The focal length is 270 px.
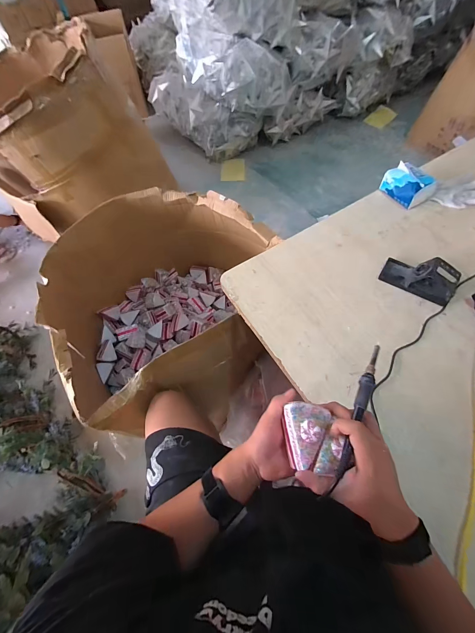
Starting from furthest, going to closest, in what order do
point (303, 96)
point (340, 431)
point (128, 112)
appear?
point (303, 96)
point (128, 112)
point (340, 431)

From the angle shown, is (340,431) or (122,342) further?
(122,342)

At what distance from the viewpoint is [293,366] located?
618mm

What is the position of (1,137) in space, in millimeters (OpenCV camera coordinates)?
(-889, -676, 1021)

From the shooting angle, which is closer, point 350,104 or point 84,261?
point 84,261

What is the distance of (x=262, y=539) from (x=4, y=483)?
1.258m

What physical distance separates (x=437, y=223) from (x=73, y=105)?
1395 mm

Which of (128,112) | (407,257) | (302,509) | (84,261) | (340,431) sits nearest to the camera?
(340,431)

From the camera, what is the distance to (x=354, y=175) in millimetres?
2054

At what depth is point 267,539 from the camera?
0.437 metres

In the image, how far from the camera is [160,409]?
69.3 cm

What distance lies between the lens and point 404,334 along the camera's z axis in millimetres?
642

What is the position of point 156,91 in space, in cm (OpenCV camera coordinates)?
(-65.1, -181.8, 218.9)

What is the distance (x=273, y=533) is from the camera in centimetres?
44.0

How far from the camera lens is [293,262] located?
75.8 cm

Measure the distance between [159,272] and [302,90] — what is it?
1813mm

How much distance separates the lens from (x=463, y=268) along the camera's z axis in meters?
0.736

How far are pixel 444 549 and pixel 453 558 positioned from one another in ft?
0.046

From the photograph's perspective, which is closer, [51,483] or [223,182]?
[51,483]

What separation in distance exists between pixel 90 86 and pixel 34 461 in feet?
4.907

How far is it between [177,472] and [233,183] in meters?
2.036

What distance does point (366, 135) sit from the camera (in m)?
2.081

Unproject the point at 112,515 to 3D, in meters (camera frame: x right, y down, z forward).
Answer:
(-0.486, 0.772, 1.053)
